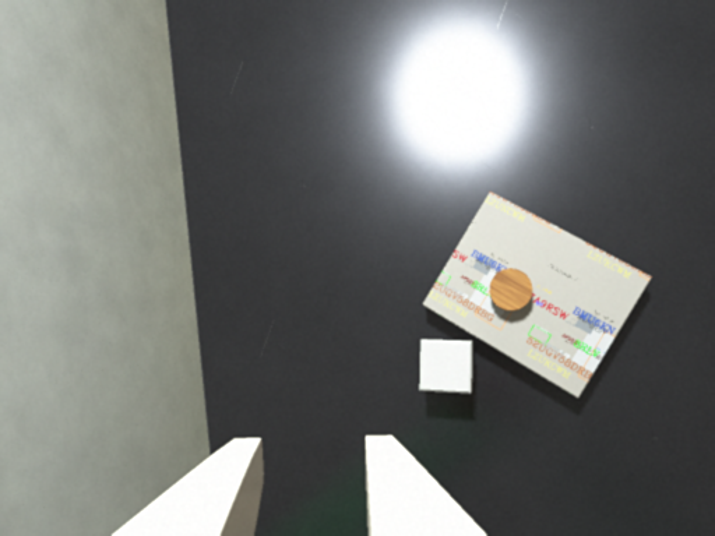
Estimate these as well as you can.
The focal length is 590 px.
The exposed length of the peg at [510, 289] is 1.3 cm.
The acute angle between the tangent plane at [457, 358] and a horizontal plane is 0 degrees.
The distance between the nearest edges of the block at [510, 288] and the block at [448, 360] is 0.5 cm.
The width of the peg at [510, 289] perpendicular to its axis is 2.9 cm.
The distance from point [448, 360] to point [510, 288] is 6.5 cm.
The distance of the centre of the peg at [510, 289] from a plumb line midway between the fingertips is 8.2 cm.
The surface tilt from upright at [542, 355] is 90 degrees.
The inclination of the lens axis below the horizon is 76 degrees.
